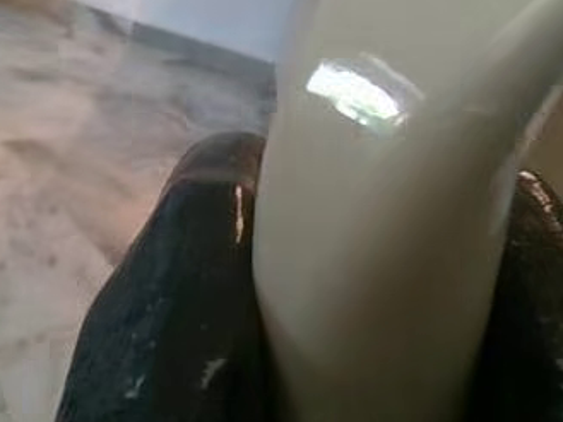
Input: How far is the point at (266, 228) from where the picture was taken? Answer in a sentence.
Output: From the viewpoint of this photo, the point at (266, 228) is 2.4 inches away.
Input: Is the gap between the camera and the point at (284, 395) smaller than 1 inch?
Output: No.
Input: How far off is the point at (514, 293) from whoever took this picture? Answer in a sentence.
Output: The point at (514, 293) has a depth from the camera of 2.5 inches.
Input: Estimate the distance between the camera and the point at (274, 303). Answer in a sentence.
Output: The distance between the lens and the point at (274, 303) is 2.4 inches.
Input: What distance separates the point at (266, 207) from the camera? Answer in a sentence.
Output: Looking through the camera, the point at (266, 207) is about 2.4 inches away.
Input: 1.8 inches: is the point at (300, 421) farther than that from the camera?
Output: Yes.
